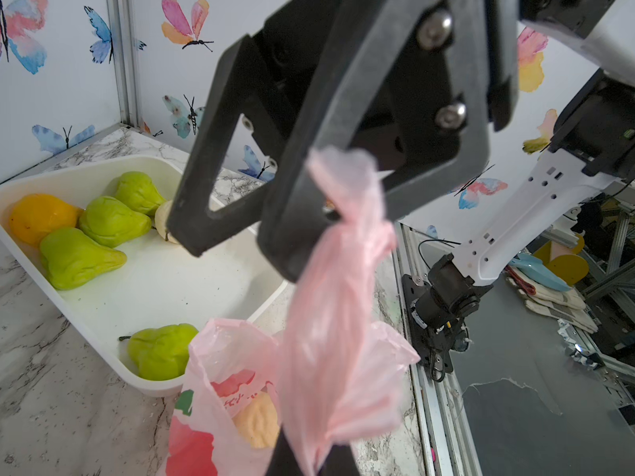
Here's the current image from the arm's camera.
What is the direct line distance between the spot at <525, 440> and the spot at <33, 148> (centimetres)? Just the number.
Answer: 97.0
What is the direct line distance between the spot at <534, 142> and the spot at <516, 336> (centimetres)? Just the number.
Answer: 41.9
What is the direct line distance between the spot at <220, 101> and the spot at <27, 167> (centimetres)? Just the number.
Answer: 61.2
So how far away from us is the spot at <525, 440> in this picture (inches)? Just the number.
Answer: 17.9
